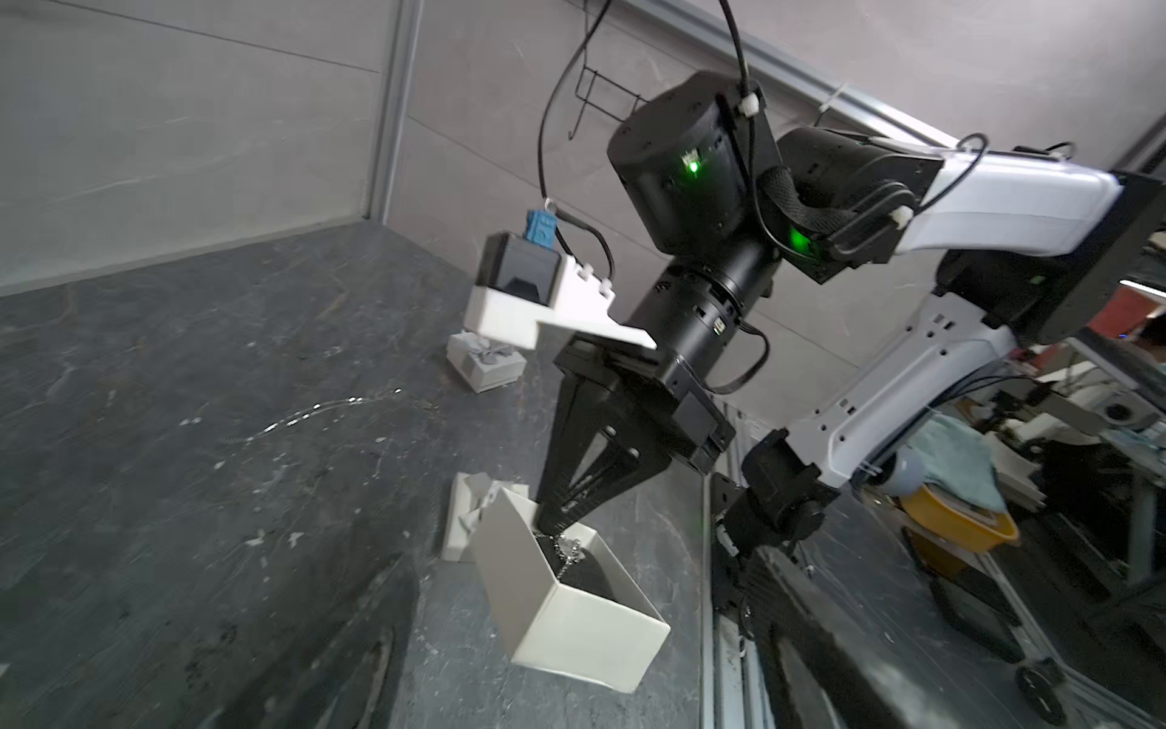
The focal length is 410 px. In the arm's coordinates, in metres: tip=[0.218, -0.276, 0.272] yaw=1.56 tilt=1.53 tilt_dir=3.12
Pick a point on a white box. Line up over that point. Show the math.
White box: at (572, 633)
Going straight down, the gripper lands: below the picture
Gap right in the picture: about 0.025 m
Gap up in the picture: about 0.029 m
Picture right, in the arm's axes = (cos(yaw), sin(yaw)) = (cos(1.56), sin(1.56)) = (0.011, 1.000)
Picture up, in the arm's axes = (-sin(yaw), cos(yaw)) = (-1.000, 0.011)
Move = gap right * picture right + gap up * picture up = 0.025 * (0.011, 1.000) + 0.029 * (-1.000, 0.011) = (-0.029, 0.025) m
Target = tip + move = (0.218, -0.276) + (-0.029, 0.025) = (0.189, -0.251) m
Distance to move = sqrt((-0.029)^2 + 0.025^2) = 0.038 m
Lined up before moving (within 0.02 m)? 0.038 >= 0.02, so no
